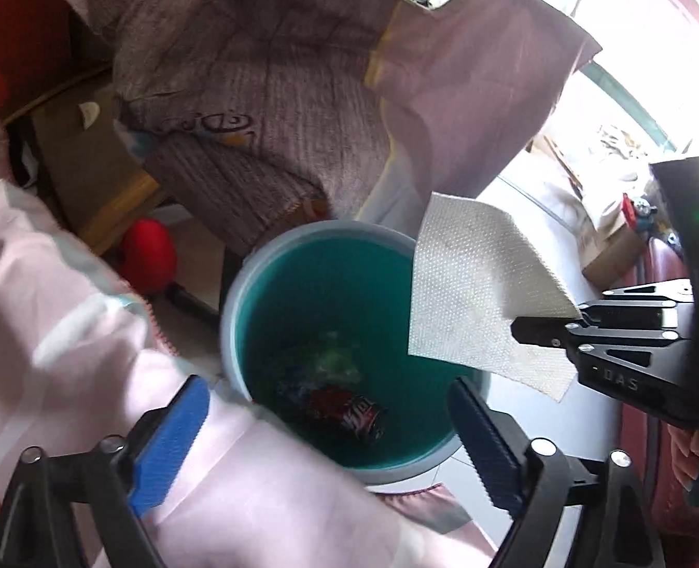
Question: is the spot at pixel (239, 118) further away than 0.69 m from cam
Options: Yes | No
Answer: No

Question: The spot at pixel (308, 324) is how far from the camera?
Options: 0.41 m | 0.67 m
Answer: 0.41 m

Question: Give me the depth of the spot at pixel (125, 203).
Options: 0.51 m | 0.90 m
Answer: 0.51 m

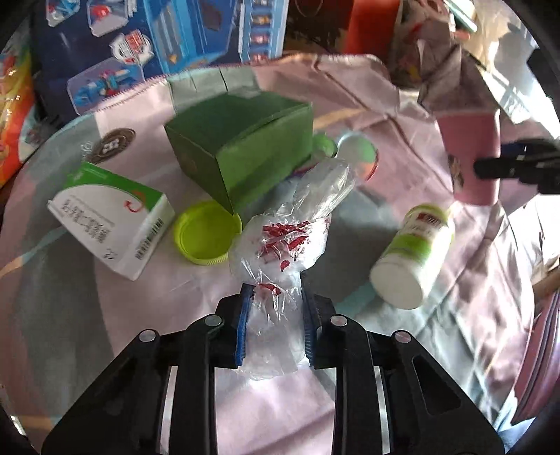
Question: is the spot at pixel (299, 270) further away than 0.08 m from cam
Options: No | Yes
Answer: Yes

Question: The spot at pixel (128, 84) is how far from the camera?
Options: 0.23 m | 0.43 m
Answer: 0.23 m

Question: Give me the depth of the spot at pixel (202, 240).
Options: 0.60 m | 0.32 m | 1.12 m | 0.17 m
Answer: 0.17 m

